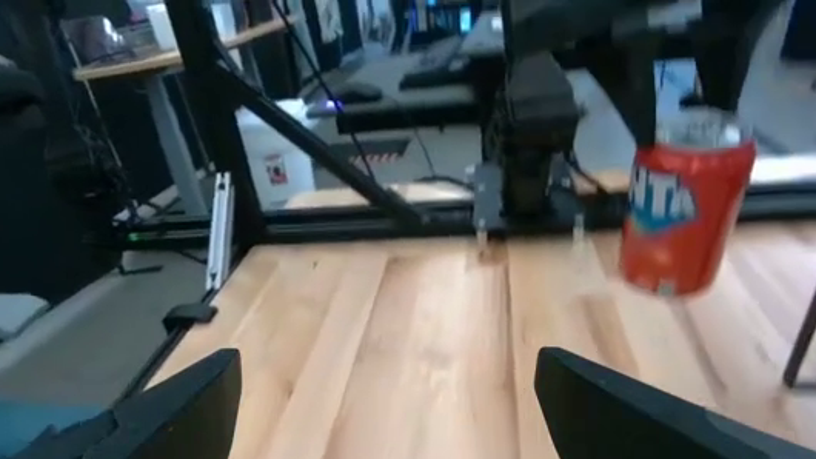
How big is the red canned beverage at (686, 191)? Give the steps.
True size: about 12.1 cm
Edges: (661, 293), (707, 110)
Apparent size = sqrt((707 - 661)^2 + (293 - 110)^2) = 189 px
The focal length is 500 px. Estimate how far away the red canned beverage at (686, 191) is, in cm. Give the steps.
Depth = focal length * true size / apparent size = 500 * 12.1 / 189 = 32.0 cm
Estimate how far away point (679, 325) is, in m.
0.421
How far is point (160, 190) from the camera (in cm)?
314.4
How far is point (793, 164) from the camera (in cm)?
62.8
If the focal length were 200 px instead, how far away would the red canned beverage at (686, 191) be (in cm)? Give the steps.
Depth = focal length * true size / apparent size = 200 * 12.1 / 189 = 12.8 cm
